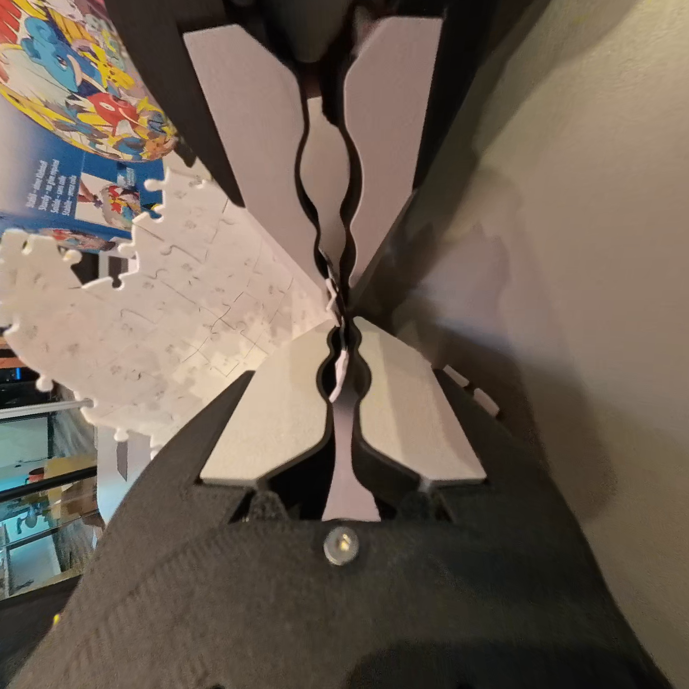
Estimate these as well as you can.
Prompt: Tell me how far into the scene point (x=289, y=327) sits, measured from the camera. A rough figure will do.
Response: approximately 0.17 m

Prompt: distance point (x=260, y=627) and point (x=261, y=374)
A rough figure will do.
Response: approximately 0.06 m

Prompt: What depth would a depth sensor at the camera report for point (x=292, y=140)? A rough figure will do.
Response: approximately 0.09 m

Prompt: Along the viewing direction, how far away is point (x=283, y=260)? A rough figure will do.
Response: approximately 0.12 m

